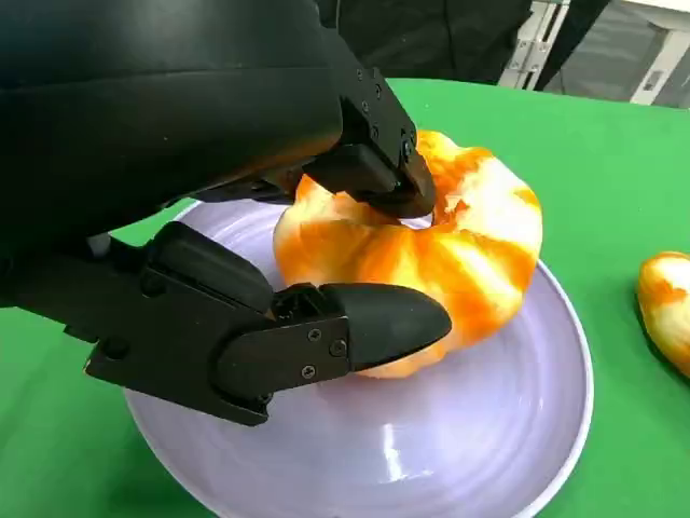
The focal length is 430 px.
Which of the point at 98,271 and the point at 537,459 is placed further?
the point at 537,459

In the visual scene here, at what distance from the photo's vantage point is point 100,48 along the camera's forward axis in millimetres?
54

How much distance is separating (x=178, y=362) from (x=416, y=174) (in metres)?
0.090

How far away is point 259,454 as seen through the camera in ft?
0.499

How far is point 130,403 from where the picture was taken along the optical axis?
0.446 feet

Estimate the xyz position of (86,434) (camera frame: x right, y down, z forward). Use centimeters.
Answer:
(-9.7, 6.4, 15.4)

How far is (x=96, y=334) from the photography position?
76 mm

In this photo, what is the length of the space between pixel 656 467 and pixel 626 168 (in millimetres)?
287

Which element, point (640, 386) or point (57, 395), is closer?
point (57, 395)

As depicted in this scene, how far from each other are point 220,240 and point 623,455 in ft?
0.679

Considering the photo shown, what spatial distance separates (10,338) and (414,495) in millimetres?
176

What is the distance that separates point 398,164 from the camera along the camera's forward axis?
0.127 m

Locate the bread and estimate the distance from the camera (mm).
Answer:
(452, 248), 140 mm

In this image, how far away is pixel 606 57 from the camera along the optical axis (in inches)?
127.94

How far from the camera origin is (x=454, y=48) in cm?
86.5

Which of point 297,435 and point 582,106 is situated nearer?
point 297,435

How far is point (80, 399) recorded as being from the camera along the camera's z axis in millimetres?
163

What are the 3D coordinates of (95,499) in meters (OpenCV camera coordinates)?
(-0.085, 0.080, 0.139)
